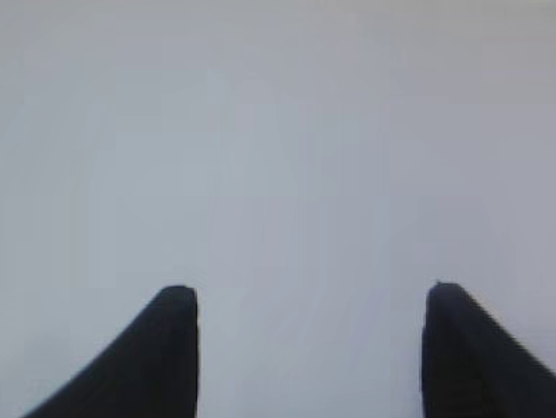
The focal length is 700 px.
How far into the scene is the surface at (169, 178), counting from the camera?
39.8 centimeters
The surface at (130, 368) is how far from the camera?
9.2 centimeters
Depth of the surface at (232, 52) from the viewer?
44.3 centimeters
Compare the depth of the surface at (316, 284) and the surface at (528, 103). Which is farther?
the surface at (528, 103)
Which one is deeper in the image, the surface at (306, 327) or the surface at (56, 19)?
the surface at (56, 19)
